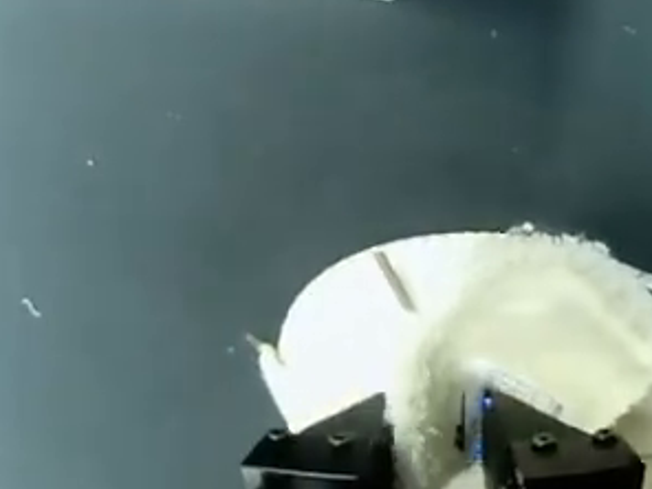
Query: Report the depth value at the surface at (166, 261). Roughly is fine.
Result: Approximately 7 inches.
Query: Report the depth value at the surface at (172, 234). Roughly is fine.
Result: Approximately 7 inches.
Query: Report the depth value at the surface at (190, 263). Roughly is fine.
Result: Approximately 7 inches.
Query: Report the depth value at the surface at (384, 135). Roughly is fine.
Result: Approximately 7 inches.
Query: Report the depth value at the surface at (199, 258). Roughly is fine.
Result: Approximately 7 inches.
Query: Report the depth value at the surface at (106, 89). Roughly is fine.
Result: Approximately 7 inches.
